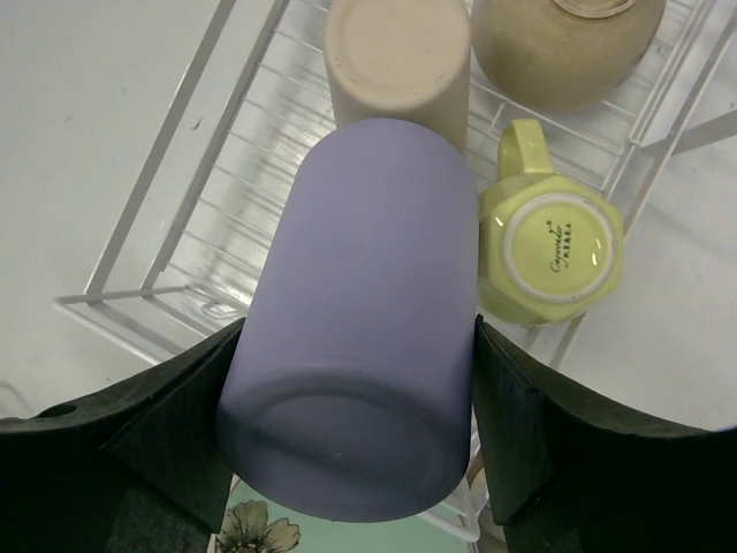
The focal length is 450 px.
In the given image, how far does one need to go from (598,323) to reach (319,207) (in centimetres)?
29.2

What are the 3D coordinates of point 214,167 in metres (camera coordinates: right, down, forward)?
(-0.131, -0.086, 0.363)

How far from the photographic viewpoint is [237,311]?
368 millimetres

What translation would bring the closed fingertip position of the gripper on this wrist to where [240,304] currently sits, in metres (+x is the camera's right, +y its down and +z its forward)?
(-0.106, 0.006, 0.218)

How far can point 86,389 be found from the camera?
0.38 meters

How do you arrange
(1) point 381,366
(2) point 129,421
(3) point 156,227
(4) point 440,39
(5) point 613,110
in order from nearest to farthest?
1. (2) point 129,421
2. (1) point 381,366
3. (4) point 440,39
4. (5) point 613,110
5. (3) point 156,227

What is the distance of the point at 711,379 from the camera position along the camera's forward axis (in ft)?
1.12

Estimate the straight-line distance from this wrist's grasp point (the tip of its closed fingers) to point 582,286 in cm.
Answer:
10.4

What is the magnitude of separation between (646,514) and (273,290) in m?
0.09

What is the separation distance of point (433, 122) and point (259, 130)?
0.691 feet

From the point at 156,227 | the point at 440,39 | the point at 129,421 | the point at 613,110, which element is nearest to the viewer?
the point at 129,421

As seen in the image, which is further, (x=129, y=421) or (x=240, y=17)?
(x=240, y=17)

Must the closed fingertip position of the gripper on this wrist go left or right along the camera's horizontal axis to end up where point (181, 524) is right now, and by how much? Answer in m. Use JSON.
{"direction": "left", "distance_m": 0.035}

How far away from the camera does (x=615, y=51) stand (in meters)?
0.25

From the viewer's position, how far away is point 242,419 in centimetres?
10.5

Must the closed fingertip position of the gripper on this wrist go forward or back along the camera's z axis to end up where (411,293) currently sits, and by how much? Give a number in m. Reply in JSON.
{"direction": "back", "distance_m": 0.037}

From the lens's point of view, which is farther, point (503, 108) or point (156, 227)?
point (156, 227)

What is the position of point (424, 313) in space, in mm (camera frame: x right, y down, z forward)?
(11, 10, 110)

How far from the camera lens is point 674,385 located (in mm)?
344

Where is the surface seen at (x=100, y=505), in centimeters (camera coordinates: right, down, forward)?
(-4.2, 3.5, 6.7)

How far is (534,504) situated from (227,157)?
0.35 metres

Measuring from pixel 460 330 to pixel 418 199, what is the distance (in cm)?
4.0

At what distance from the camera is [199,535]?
4.02 inches

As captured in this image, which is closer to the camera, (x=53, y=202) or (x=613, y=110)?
(x=613, y=110)

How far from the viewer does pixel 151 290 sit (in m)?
0.33

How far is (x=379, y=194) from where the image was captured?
0.13 metres

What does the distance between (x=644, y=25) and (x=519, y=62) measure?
0.221ft
